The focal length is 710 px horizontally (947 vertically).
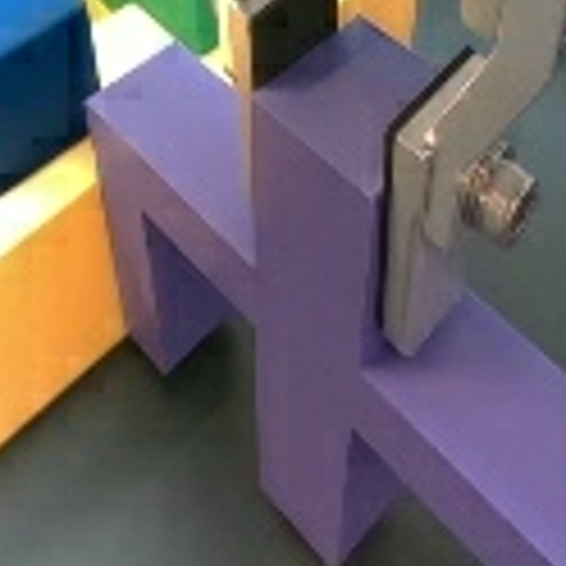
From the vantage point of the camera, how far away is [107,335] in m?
0.231

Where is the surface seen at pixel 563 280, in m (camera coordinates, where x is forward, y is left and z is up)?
(0.260, -0.104, 0.001)

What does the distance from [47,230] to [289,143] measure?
9.1 cm

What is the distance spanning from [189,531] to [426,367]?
9.2 centimetres

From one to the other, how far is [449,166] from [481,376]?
0.148ft

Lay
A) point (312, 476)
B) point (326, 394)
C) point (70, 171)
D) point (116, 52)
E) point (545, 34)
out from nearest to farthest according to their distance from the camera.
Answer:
point (545, 34)
point (326, 394)
point (312, 476)
point (70, 171)
point (116, 52)

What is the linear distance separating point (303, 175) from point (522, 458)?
0.058 m

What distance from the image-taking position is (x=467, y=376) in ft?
0.474

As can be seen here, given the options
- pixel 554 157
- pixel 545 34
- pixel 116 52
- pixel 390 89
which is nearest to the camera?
pixel 545 34

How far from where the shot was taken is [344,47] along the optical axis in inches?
5.67

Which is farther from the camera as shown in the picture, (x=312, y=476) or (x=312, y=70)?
(x=312, y=476)

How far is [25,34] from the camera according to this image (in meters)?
0.189

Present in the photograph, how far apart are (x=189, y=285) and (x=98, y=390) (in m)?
0.043

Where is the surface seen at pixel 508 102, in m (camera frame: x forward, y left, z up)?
(0.105, -0.033, 0.019)

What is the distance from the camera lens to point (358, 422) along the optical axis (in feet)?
0.501

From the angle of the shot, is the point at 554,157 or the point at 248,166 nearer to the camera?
the point at 248,166

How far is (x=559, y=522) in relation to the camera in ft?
0.413

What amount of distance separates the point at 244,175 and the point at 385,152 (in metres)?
0.059

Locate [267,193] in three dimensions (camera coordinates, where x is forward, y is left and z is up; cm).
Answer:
(14.4, 0.3, 1.3)

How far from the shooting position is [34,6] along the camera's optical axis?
0.195 m

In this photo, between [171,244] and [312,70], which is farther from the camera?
[171,244]

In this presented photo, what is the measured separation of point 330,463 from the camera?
169 mm

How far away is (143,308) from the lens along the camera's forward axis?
215 millimetres
